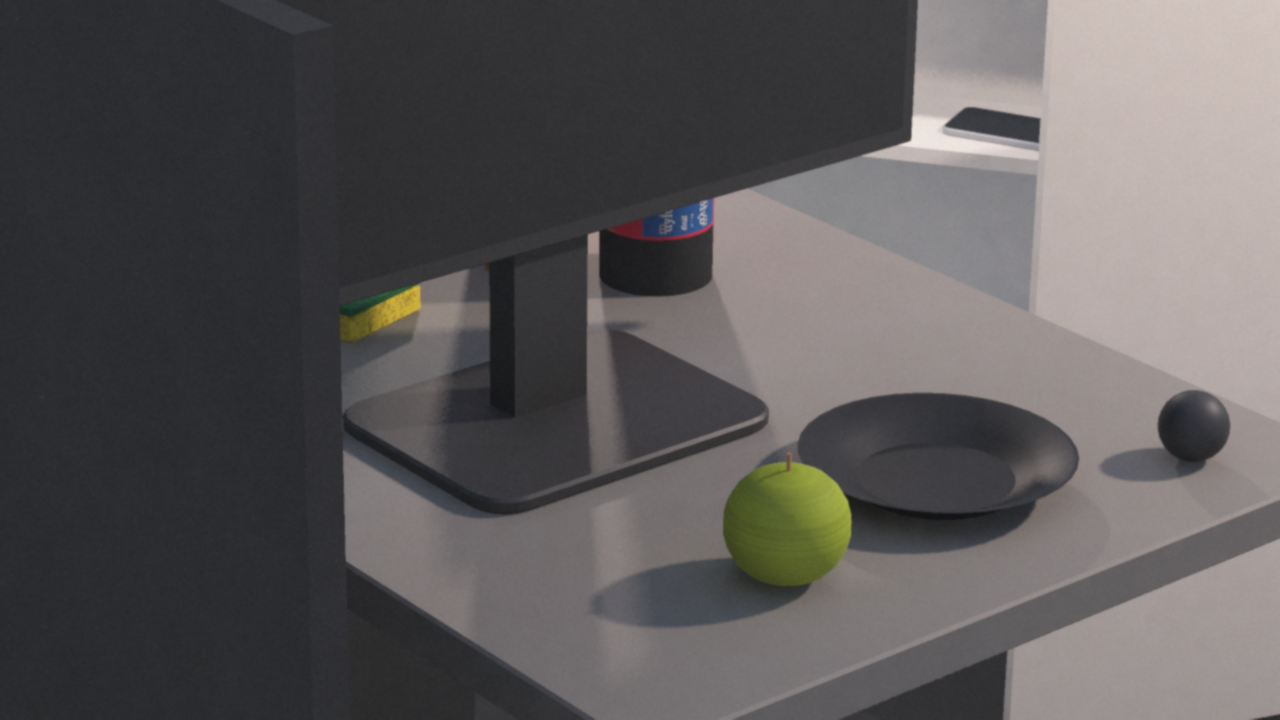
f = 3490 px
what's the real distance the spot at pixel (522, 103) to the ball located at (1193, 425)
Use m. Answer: 0.44 metres.
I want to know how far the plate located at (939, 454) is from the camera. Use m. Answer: 2.07 metres.
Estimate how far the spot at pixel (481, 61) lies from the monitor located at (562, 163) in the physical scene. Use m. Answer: 0.10 metres.
